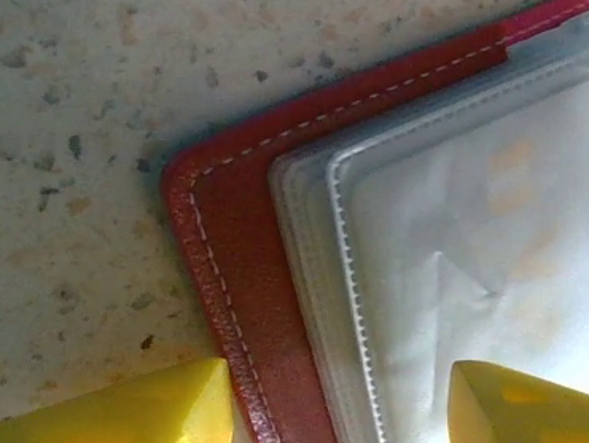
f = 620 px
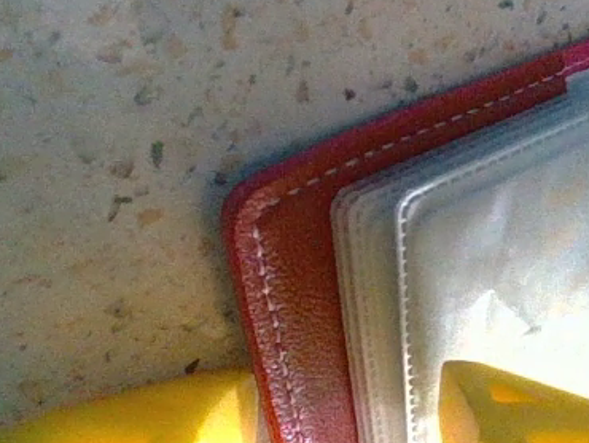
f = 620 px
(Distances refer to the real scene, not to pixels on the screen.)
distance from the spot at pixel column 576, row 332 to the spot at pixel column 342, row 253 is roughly 2 inches
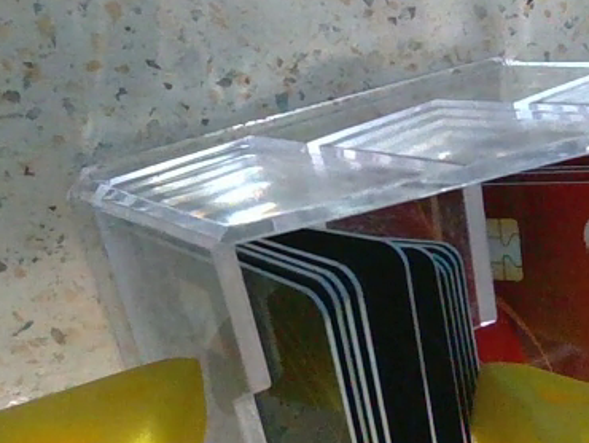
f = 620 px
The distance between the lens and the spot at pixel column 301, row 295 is 3 inches.
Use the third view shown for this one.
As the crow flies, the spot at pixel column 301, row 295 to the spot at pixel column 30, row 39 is 3 inches.
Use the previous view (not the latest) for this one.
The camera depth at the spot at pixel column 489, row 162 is 3 inches.
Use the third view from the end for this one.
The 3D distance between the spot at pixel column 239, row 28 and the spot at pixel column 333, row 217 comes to 1 inch.
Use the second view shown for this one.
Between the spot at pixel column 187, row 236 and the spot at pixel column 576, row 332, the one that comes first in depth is the spot at pixel column 187, row 236.
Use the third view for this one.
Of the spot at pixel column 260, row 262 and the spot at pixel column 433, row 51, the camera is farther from the spot at pixel column 433, row 51.
